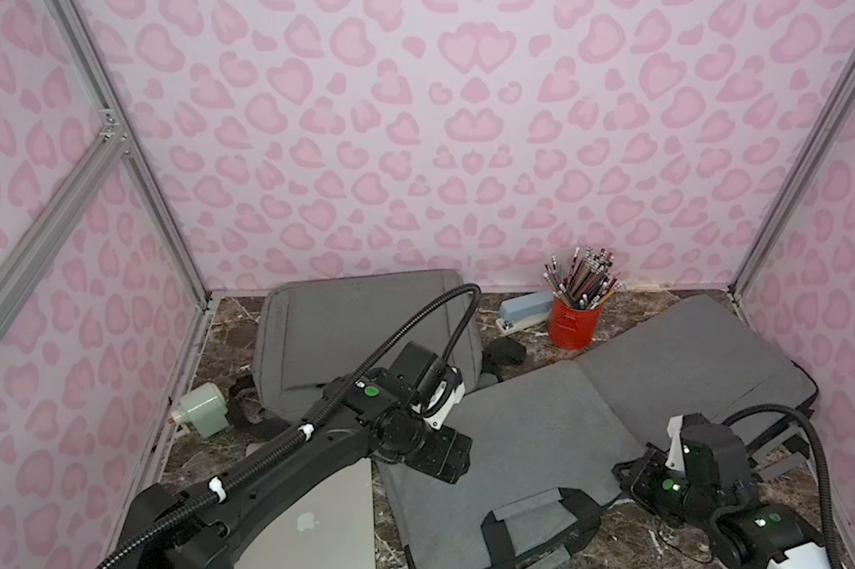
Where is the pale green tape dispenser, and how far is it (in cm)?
(203, 407), 96.1 cm
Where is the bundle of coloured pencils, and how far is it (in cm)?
(589, 279), 104.5 cm
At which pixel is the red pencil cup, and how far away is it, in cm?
(570, 328), 108.4 cm
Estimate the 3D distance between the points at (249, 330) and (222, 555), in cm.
80.8
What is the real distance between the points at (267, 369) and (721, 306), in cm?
93.6
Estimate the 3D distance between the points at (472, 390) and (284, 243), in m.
0.51
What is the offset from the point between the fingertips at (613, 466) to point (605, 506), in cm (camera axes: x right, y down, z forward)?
-2.0, 5.3, -2.6
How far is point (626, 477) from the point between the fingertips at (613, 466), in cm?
9.6
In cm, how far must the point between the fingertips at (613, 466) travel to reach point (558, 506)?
10.1
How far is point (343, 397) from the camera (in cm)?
57.7
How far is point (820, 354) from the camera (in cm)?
103.7
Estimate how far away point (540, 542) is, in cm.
81.1
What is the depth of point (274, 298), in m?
1.15
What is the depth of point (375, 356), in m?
0.61
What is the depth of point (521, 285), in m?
1.27
